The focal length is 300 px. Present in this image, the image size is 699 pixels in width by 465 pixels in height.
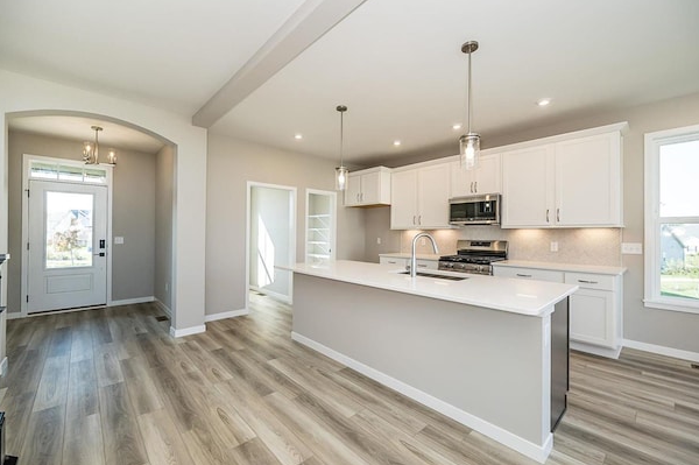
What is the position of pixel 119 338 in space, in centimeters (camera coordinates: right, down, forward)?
(-277, 128, 367)

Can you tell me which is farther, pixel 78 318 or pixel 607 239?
pixel 78 318

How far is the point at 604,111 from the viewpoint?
139 inches

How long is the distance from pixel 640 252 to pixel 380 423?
346 centimetres

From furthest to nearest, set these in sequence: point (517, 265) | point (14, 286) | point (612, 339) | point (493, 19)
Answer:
point (14, 286) > point (517, 265) > point (612, 339) > point (493, 19)

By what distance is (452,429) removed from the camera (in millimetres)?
2021

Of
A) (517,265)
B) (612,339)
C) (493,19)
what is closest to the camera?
(493,19)

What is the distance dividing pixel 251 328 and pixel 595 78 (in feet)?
15.4

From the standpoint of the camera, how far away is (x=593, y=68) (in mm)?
2626

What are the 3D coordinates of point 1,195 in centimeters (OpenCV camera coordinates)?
(-311, -33, 273)

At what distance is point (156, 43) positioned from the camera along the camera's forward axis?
7.80ft

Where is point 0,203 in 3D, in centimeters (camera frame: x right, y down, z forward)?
(-312, -26, 273)

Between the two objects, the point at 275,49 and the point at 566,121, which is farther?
the point at 566,121

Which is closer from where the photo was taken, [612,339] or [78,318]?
[612,339]

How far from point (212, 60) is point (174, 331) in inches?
123

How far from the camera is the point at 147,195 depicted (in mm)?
5643

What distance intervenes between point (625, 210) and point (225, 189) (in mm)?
5155

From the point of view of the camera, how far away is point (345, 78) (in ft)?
9.31

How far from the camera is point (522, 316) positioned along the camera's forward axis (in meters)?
1.86

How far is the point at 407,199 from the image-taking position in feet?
17.4

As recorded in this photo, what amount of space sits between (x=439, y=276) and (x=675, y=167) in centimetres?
292

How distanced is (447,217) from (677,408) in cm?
304

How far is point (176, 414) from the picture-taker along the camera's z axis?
2.19 m
